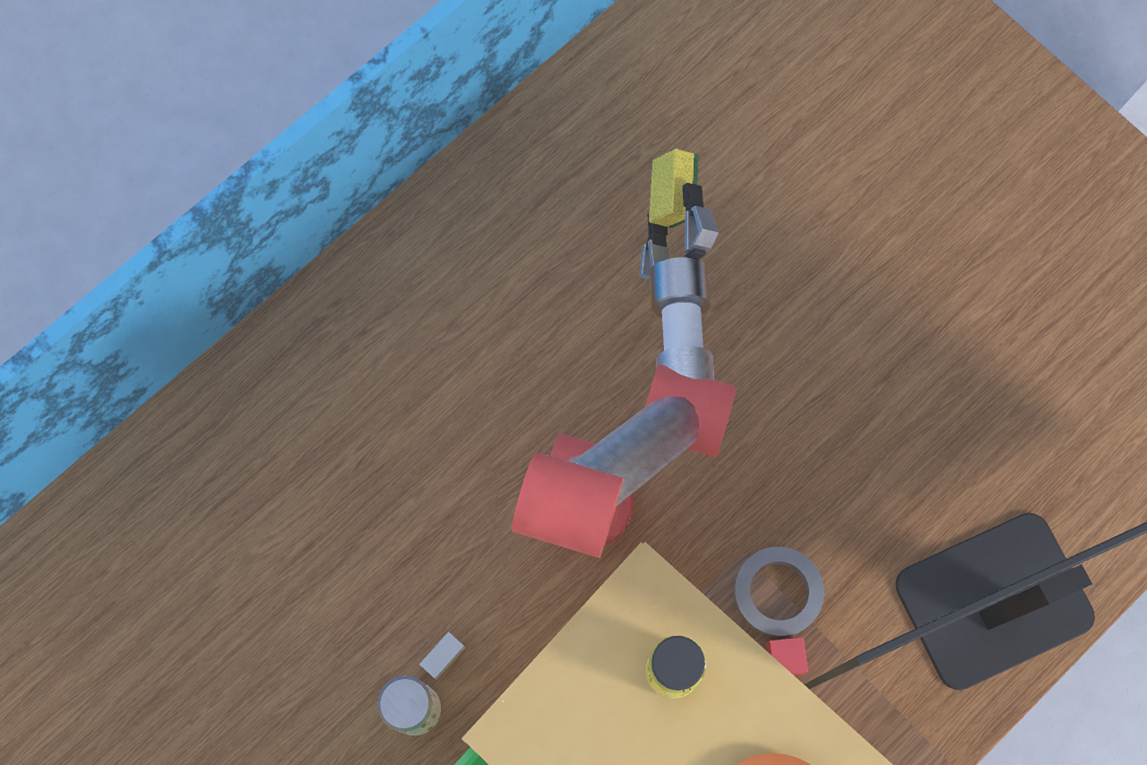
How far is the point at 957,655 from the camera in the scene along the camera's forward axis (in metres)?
1.946

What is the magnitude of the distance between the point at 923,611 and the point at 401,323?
794 millimetres

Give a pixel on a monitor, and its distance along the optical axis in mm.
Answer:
(988, 629), 1949 mm

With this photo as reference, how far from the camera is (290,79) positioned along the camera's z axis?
2935 millimetres

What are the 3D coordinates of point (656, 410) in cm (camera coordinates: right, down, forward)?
(9.6, 3.3, 175.4)

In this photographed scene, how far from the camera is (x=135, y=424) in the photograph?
2.048 meters

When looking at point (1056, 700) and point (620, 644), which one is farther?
point (1056, 700)

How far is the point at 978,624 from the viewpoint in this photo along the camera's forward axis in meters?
1.956

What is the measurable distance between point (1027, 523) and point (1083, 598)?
0.118m

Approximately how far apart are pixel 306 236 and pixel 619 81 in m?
0.505

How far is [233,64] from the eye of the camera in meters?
2.945

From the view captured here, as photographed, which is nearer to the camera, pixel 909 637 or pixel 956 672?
pixel 909 637

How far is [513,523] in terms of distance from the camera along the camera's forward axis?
160.4cm

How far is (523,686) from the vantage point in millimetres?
1711

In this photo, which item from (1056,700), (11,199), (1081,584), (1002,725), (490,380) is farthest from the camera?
(11,199)

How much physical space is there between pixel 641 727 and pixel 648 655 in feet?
0.265

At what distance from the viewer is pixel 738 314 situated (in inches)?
81.91

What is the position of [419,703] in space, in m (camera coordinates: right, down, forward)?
(-0.185, 0.387, 1.827)
